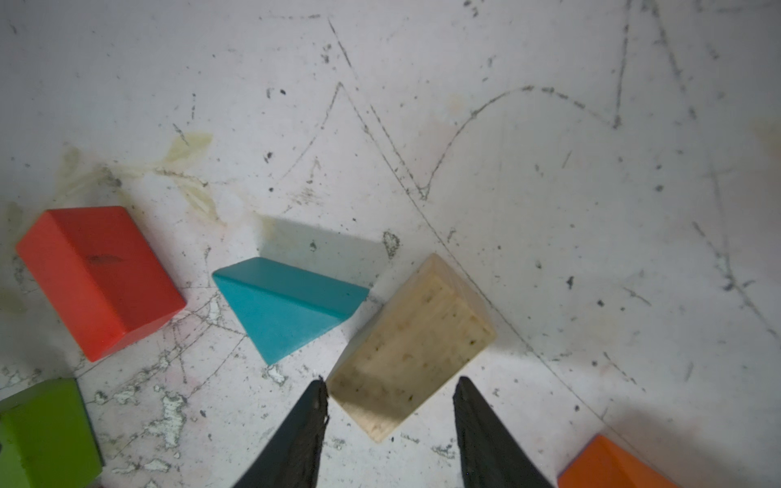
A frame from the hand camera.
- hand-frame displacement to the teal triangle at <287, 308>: left 0.037m / up 0.022m / forward 0.016m
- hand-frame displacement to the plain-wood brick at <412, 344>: right 0.008m / up 0.016m / forward 0.006m
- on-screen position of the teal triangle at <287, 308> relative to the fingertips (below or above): above
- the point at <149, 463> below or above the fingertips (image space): below
